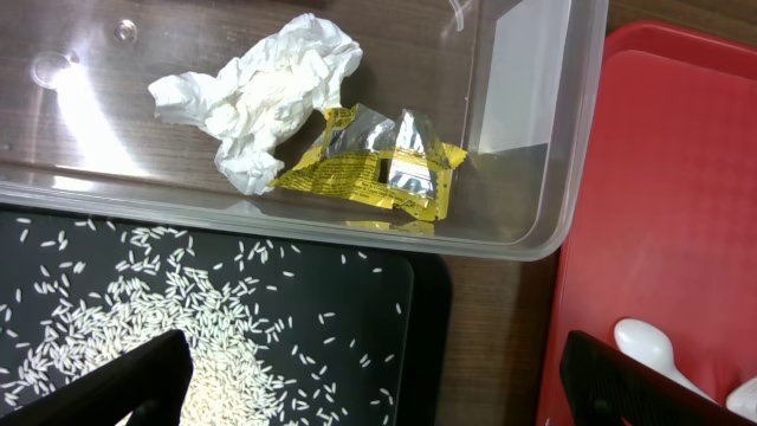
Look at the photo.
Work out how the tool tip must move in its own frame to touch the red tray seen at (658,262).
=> 20.4 centimetres to the right / 8.2 centimetres down / 16.4 centimetres forward
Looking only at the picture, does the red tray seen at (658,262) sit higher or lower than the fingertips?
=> higher
